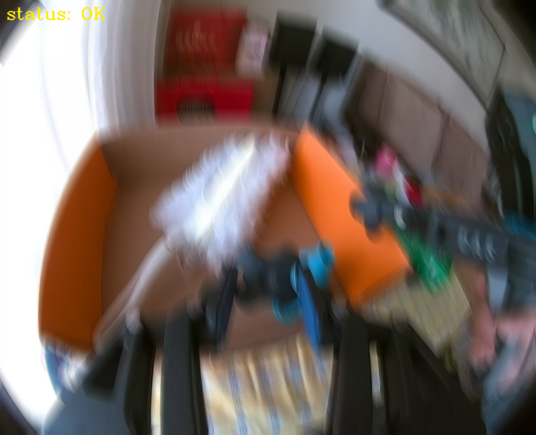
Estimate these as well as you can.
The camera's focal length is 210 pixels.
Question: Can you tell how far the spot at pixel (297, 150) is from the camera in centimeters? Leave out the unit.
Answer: 30.0

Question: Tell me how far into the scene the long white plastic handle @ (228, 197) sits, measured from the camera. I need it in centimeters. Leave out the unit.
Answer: 21.7

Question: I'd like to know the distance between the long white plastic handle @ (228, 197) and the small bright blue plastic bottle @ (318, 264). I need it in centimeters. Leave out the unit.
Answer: 11.6

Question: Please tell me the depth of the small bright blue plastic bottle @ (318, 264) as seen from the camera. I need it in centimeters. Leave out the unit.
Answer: 16.1

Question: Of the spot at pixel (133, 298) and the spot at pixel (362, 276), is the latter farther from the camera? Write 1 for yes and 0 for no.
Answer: 1

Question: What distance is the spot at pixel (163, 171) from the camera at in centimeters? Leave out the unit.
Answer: 26.9

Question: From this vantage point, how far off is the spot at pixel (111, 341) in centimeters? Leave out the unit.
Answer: 5.1

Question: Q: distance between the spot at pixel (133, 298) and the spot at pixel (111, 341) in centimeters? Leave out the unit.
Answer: 11.1

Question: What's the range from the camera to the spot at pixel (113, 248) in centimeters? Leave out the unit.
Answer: 19.2

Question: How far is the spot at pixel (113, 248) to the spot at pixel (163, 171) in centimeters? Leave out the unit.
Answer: 13.2

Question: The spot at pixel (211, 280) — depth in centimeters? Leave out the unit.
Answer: 20.1

